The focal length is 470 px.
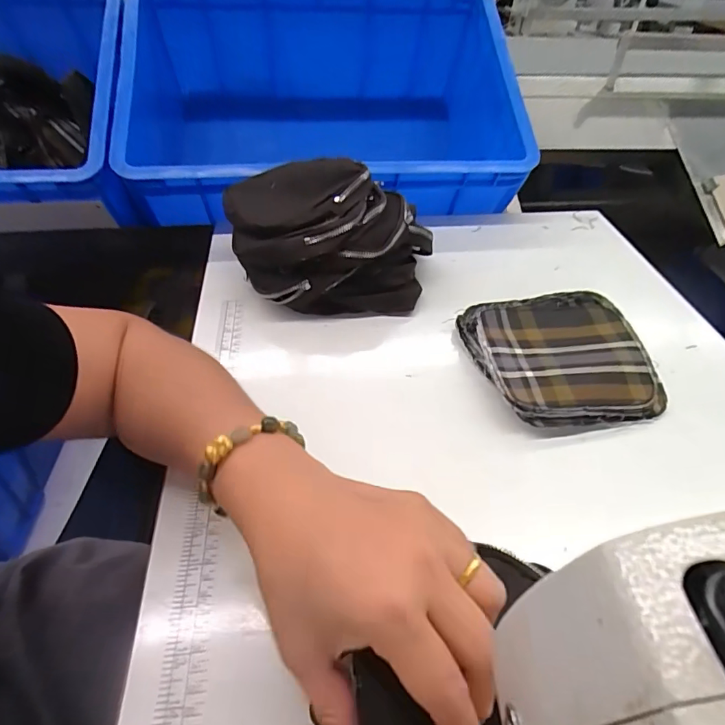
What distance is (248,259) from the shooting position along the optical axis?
477 mm

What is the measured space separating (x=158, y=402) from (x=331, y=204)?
0.264 meters

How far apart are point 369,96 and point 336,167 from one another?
0.432 metres

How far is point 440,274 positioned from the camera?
56.0 centimetres

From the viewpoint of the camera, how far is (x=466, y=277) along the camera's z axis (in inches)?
22.04

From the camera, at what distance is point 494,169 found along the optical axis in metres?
0.583

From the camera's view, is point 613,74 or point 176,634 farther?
point 613,74

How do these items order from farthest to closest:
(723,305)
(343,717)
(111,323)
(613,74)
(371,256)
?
(723,305) > (613,74) > (371,256) > (111,323) > (343,717)

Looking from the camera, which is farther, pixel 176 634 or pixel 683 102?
pixel 683 102

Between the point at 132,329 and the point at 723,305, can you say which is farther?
the point at 723,305

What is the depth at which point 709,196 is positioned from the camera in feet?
2.788

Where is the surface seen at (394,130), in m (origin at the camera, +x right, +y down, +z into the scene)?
(0.055, -0.401, 0.803)

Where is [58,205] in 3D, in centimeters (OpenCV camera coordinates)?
(-35.9, -18.6, 54.7)

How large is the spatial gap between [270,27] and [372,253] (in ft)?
1.797

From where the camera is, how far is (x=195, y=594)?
0.959ft

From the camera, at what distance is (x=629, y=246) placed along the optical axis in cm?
61.2

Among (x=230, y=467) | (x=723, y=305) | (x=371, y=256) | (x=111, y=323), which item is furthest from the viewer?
(x=723, y=305)

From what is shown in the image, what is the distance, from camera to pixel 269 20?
730 mm

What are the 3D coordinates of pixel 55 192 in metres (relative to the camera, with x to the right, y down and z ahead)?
(-0.351, -0.194, 0.529)

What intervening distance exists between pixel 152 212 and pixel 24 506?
1.485ft

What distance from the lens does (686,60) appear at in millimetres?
957

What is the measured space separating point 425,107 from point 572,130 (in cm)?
28.8

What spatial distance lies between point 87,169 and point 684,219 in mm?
1508
